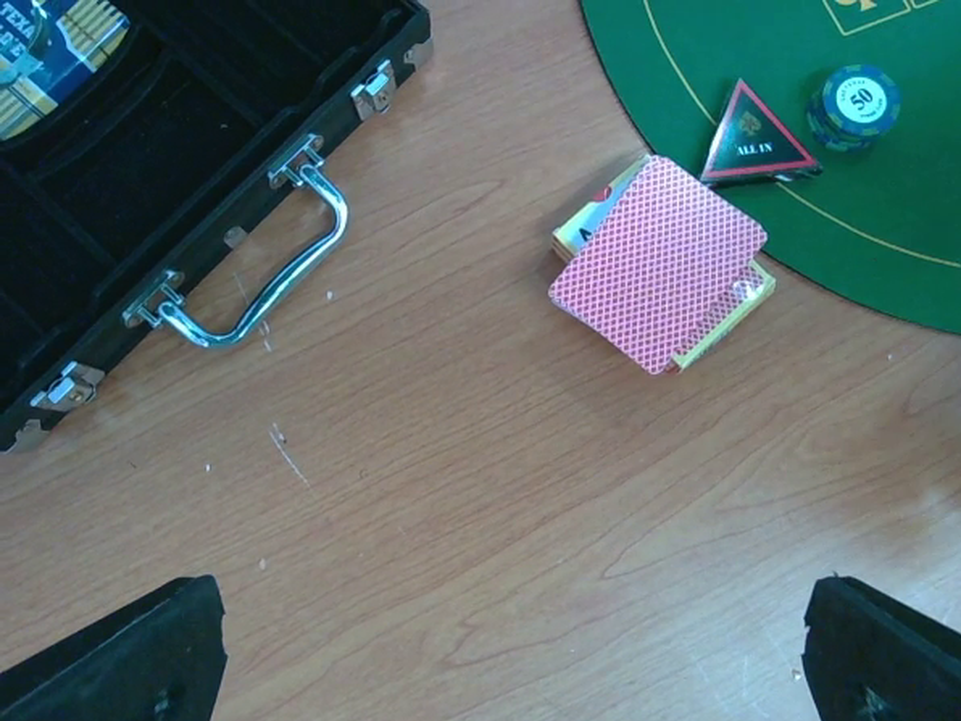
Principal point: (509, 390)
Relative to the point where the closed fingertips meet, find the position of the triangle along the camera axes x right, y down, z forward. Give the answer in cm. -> (12.8, -16.6, 23.0)
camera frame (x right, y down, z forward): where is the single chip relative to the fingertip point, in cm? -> (17.6, -18.1, 22.6)
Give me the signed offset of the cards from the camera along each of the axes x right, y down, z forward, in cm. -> (6.9, -5.8, 29.1)
